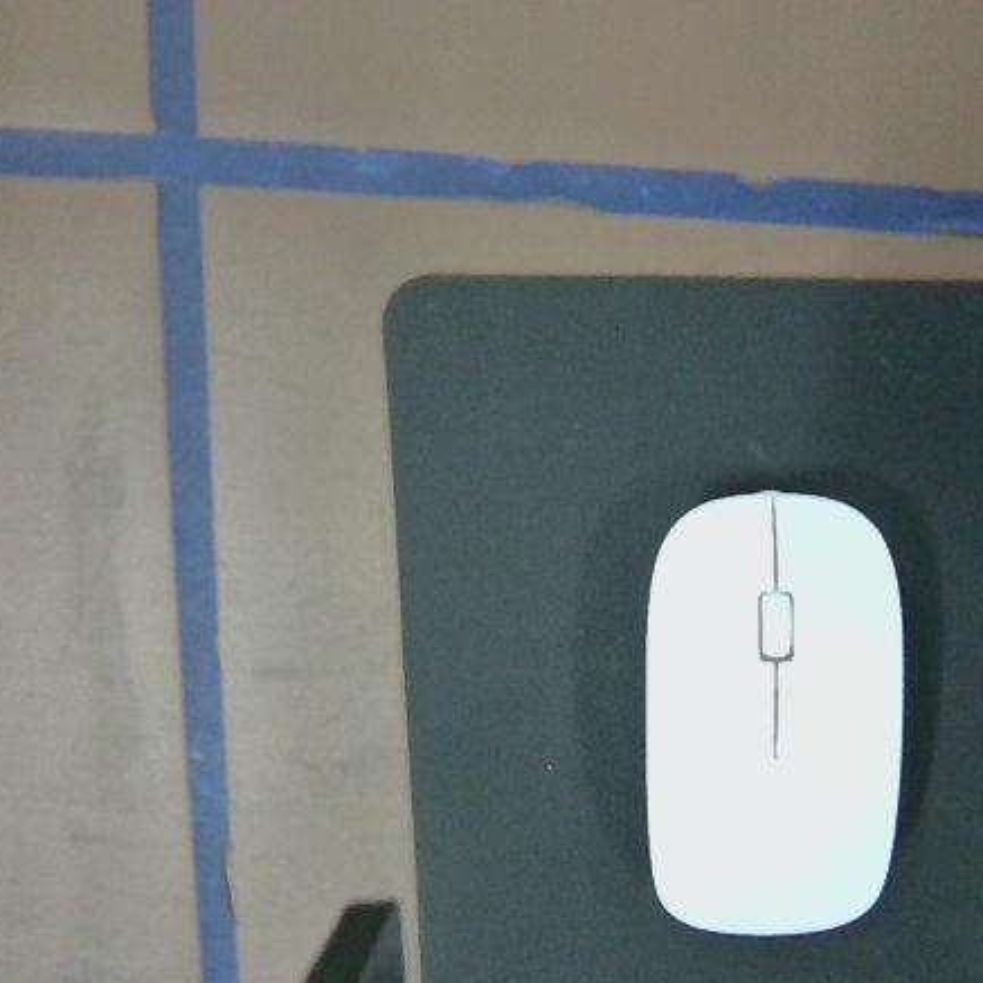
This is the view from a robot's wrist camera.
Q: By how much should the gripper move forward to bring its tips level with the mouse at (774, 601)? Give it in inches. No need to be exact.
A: Roughly 3 inches.
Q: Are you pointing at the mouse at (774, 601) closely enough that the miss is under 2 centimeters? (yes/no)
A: No.
